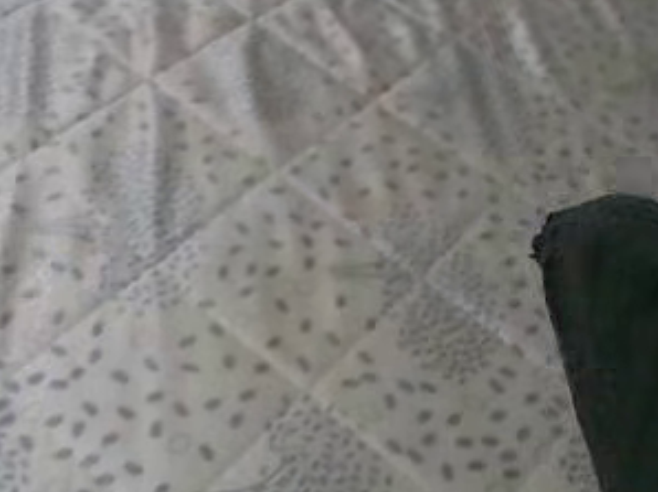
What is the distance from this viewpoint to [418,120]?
57.8cm

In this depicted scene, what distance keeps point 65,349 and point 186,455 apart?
76 mm

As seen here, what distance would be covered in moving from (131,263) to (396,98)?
222 millimetres

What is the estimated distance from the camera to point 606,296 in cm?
9.4

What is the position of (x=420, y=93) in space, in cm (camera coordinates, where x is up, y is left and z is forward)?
(10.0, -5.9, 59.4)

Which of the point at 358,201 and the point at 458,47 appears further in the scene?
the point at 458,47

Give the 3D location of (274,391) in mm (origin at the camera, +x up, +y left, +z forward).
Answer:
(-70, 27, 437)

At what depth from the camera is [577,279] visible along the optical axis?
3.99 inches

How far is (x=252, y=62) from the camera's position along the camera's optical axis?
22.36 inches

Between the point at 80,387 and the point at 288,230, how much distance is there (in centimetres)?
14.7

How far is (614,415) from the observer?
9.4 centimetres

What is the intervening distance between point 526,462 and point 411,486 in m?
0.06

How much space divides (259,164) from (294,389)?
0.466 feet

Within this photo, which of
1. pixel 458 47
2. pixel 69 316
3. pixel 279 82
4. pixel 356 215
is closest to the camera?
pixel 69 316

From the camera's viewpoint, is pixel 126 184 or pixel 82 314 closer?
pixel 82 314

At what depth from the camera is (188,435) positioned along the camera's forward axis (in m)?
0.41

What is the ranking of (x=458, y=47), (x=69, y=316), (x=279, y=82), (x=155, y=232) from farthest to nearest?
(x=458, y=47)
(x=279, y=82)
(x=155, y=232)
(x=69, y=316)

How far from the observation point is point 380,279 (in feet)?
1.62

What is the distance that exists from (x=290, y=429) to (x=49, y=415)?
11.2cm

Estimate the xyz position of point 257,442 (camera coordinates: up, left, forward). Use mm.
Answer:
(-91, 34, 419)

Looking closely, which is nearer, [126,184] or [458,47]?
[126,184]

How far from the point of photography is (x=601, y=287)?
0.10 meters

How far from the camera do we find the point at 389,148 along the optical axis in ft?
1.82
